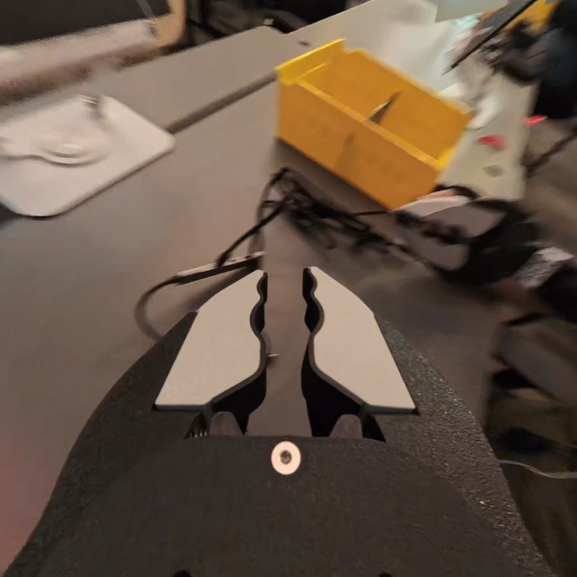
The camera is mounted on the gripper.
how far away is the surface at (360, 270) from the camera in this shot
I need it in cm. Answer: about 35.1 cm
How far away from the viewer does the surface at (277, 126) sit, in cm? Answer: about 42.6 cm
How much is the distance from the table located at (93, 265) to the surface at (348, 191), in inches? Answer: about 15.1 in
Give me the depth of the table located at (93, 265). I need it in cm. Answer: about 27.6 cm
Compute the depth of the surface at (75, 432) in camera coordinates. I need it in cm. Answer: about 21.0 cm
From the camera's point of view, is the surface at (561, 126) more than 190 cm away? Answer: yep
